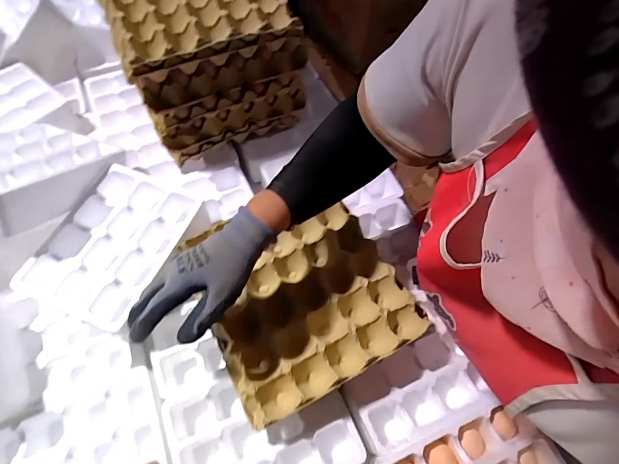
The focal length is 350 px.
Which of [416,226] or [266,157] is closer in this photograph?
[416,226]

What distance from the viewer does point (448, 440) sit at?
1.683ft

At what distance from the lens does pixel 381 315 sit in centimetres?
48.6

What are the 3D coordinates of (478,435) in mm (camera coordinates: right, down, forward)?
(253, 305, 526)

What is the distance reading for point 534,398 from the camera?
271mm

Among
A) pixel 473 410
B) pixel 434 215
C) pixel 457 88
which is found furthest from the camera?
pixel 473 410

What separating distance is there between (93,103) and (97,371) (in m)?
0.588

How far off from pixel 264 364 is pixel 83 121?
0.657 metres

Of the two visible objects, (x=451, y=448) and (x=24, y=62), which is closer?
(x=451, y=448)

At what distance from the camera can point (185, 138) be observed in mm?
667

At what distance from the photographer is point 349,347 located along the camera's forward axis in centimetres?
48.4

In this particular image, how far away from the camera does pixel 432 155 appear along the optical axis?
0.370 meters

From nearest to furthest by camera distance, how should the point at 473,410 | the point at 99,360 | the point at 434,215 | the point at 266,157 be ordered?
1. the point at 434,215
2. the point at 473,410
3. the point at 99,360
4. the point at 266,157

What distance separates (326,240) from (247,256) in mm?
204

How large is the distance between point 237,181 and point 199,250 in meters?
0.342

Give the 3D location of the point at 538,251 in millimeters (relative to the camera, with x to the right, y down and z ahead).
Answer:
(114, 10, 177)

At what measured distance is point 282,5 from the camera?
583mm

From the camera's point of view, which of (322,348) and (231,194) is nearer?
(322,348)

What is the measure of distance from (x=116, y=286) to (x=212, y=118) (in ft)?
1.118

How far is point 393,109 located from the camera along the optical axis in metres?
0.354

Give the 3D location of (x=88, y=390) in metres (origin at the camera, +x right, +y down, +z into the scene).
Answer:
(-0.350, 0.250, 0.549)

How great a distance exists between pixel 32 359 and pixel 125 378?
0.437 ft

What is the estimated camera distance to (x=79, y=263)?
0.525 meters
